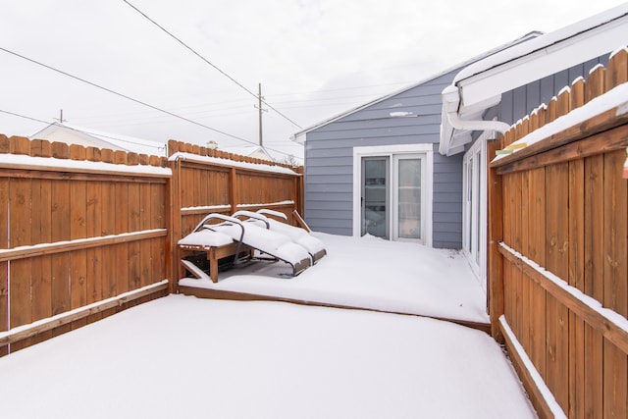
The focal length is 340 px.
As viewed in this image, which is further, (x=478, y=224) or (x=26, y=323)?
(x=478, y=224)

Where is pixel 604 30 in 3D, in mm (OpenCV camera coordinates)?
(1901, -1167, 2209)

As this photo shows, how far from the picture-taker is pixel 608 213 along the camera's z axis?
1.06 meters

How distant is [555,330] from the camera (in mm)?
1501

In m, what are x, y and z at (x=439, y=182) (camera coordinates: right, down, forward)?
(2.43, -0.53, 6.55)

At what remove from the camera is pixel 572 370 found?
1.33 meters

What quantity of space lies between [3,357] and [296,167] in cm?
598

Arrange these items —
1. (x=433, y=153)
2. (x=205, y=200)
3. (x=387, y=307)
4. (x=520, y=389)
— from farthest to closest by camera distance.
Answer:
1. (x=433, y=153)
2. (x=205, y=200)
3. (x=387, y=307)
4. (x=520, y=389)

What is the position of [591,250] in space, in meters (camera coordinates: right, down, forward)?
(0.96, 0.14, 1.17)

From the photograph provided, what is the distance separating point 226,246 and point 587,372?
3.47 m

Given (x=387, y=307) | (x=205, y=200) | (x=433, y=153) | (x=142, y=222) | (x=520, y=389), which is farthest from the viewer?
(x=433, y=153)

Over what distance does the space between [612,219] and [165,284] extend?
4.10 meters

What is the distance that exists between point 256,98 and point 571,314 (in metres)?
17.7

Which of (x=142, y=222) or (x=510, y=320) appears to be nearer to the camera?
(x=510, y=320)

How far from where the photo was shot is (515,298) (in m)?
2.23

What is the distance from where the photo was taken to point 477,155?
4.42m

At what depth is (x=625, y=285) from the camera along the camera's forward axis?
37.6 inches

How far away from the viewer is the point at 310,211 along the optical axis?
7.71 m

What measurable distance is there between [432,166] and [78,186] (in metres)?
5.71

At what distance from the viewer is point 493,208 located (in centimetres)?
260

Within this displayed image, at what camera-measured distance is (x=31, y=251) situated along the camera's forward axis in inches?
105

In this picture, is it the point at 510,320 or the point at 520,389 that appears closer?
the point at 520,389

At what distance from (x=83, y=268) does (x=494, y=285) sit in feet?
11.6
